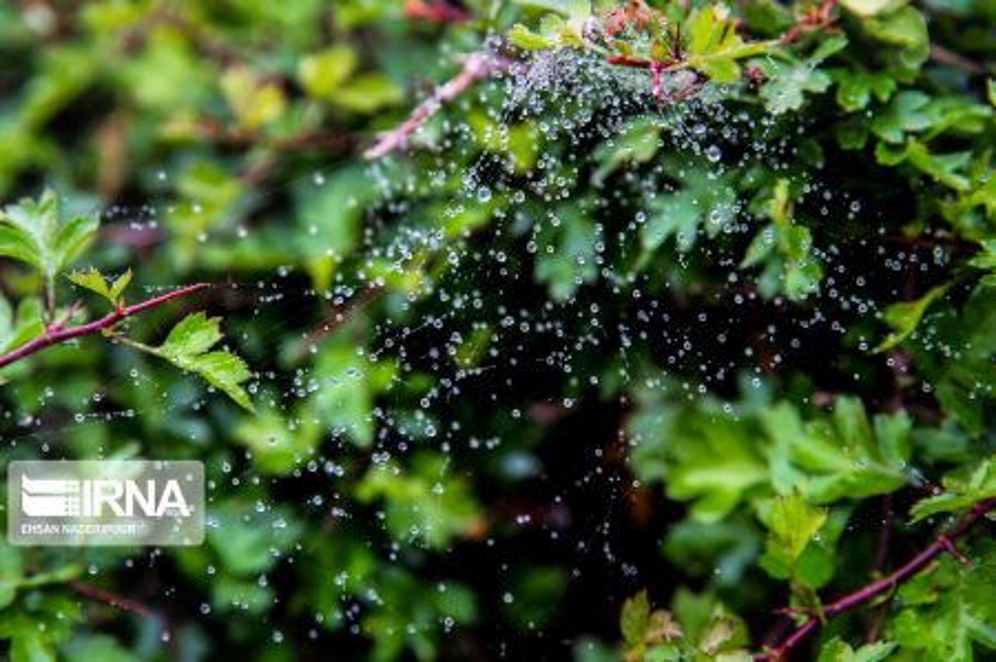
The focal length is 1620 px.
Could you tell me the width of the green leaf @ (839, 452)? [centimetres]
3.6 cm
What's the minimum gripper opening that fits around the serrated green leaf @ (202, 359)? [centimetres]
1.6 cm
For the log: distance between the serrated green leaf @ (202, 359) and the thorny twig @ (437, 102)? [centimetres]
12.4 cm
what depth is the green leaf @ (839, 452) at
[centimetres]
44.1 cm
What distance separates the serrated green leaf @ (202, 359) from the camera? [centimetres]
44.0 cm
